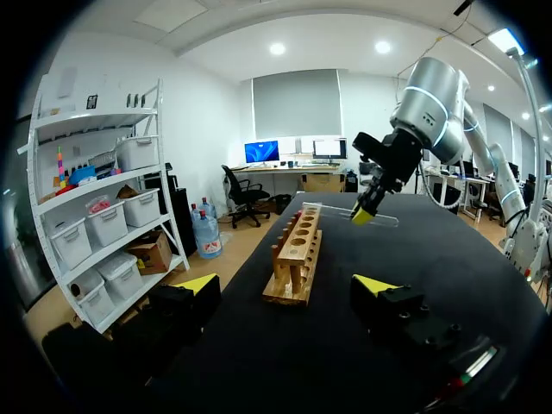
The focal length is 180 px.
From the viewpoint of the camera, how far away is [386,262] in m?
0.314

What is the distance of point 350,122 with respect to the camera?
2.502 m

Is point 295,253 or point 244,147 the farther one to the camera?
point 244,147

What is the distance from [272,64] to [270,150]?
144.2 centimetres

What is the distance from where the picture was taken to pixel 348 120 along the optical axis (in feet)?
8.192

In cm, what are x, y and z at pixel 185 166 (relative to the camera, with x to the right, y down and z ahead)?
(-125.1, -55.7, 201.9)

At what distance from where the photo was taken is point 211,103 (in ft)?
7.295

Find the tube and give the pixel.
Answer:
(332,209)

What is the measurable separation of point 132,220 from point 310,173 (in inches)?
70.81

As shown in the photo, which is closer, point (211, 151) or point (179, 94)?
point (179, 94)

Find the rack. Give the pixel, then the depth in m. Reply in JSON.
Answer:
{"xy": [294, 255], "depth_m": 0.226}

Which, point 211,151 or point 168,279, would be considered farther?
point 211,151

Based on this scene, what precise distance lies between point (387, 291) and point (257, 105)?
3.324 m

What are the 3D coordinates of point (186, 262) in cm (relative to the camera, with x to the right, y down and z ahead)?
(-92.8, 49.2, 149.8)

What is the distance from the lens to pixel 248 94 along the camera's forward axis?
8.938 feet

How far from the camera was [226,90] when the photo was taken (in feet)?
8.041

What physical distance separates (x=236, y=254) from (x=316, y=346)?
5.614 feet

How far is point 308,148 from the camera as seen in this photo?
2810 mm

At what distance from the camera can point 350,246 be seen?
15.52 inches
